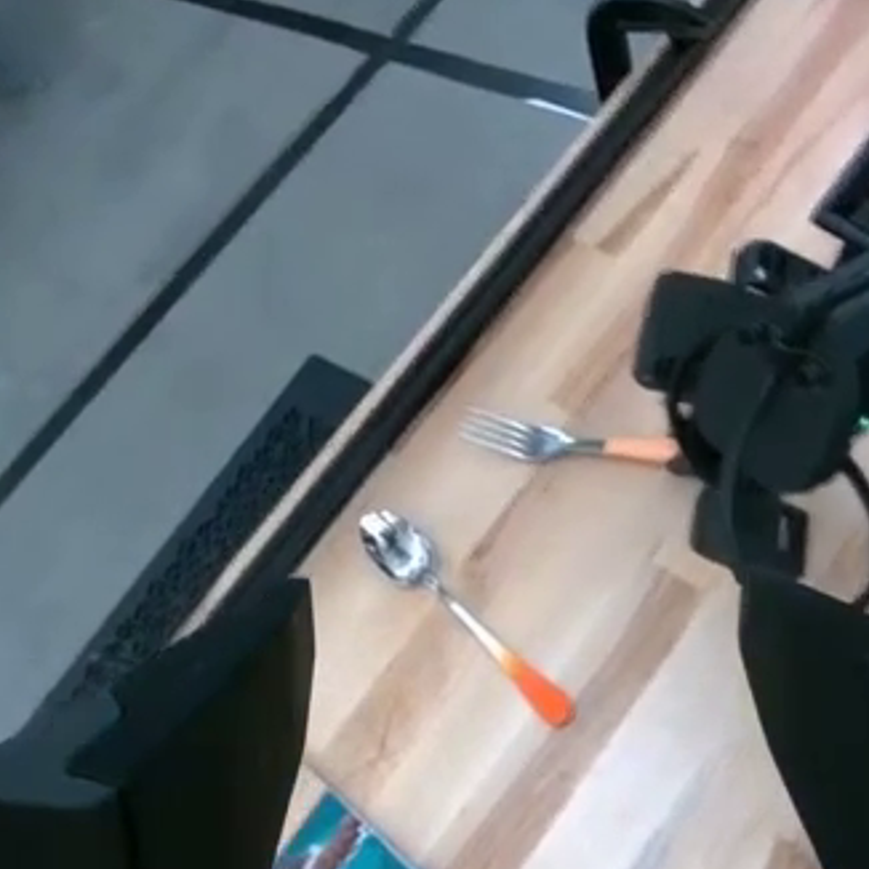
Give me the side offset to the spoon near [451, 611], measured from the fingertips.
0.8 centimeters to the left
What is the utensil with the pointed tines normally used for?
Picking up food to eat
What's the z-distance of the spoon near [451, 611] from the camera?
approx. 52.1 centimeters
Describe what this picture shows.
A wooden tabletop with a metal spoon and a fork with orange handles lies beneath black gripper parts, with a grey tiled floor beyond the table's edge.
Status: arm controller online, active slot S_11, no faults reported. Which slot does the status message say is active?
S_11
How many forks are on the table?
There is one fork on the table.
